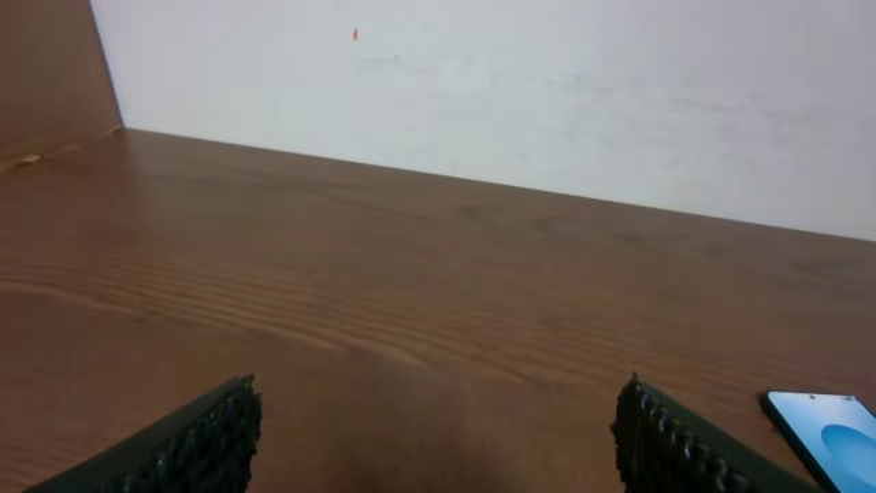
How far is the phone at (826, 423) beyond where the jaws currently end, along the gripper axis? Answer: approximately 5.8in
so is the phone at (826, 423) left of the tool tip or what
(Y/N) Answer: N
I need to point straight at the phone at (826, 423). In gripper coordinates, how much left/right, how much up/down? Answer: 10.4in right, 6.7in down
